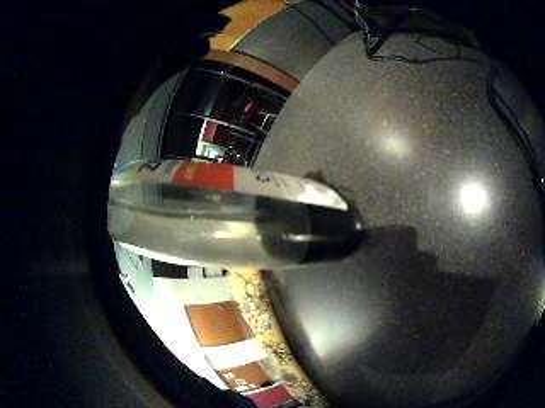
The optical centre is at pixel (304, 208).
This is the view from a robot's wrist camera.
What distance is point column 390, row 153 from the camera at in centimeters?
=> ~8.4 cm
What's the z-distance of point column 385, row 167 from the camera in centimeters?
=> ~8.8 cm
Tell me the distance from the camera to point column 387, row 204. Answer in centimeters.
=> ~8.6 cm
